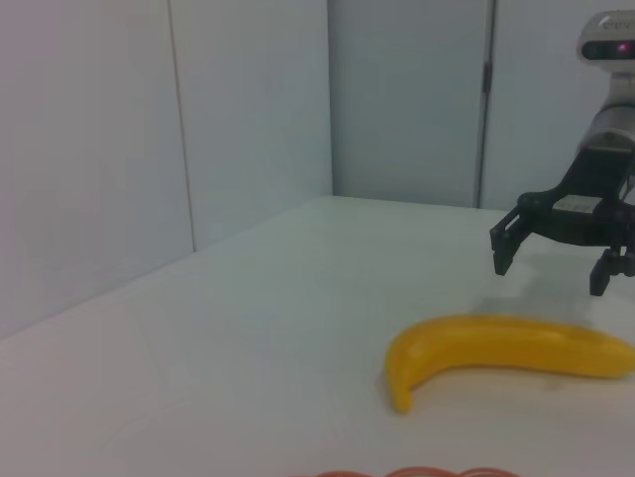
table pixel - (551, 271)
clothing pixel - not in this picture
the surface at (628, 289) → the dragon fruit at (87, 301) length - not in view
